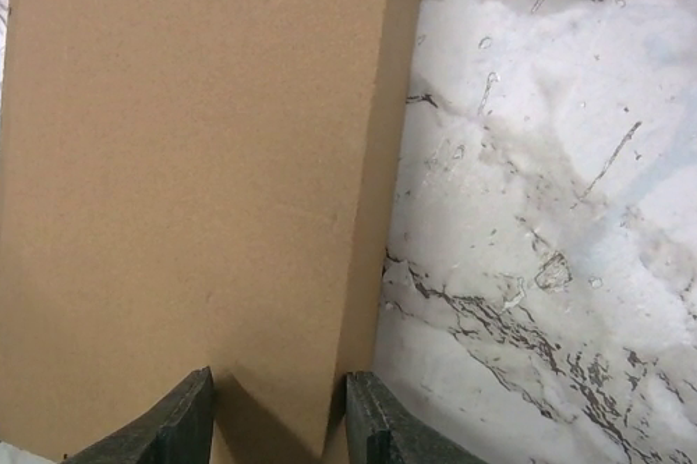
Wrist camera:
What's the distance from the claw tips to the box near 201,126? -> 7 centimeters
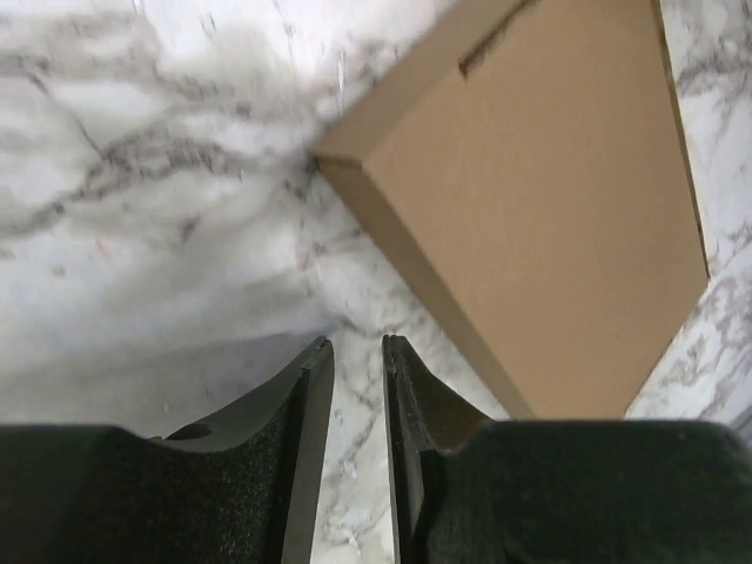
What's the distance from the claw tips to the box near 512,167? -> 7 centimeters
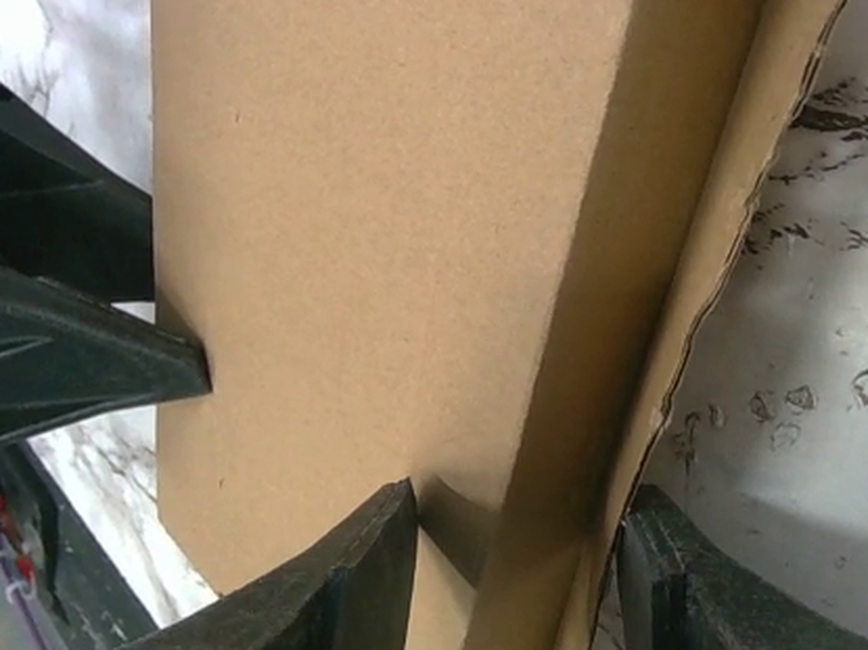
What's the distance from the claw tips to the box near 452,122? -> 7 centimeters
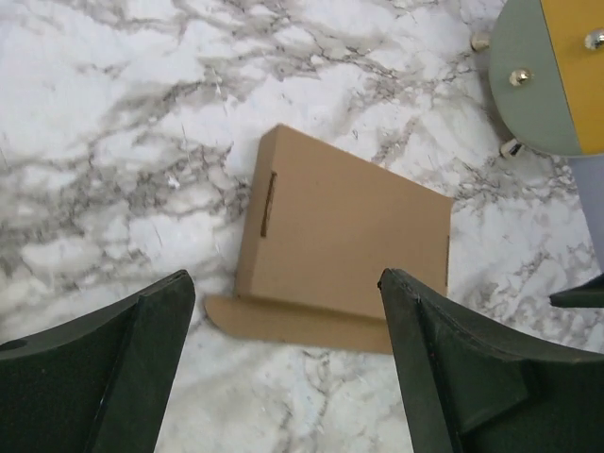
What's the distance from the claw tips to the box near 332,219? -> 15 centimeters
